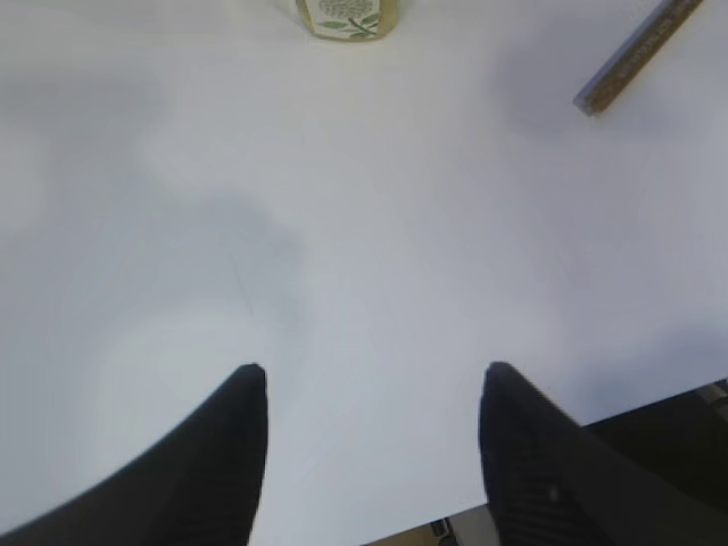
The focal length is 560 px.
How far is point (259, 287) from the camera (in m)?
0.34
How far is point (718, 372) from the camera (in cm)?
33.5
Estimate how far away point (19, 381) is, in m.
0.34
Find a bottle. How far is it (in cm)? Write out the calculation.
Location: (334, 19)
Edge pixels: (304, 20), (397, 20)
Size in the image = 397 - 304 = 93 px
Actual size: about 5.3 cm
Distance = focal length * actual size / size in the image = 560 * 5.3 / 93 = 31.9 cm
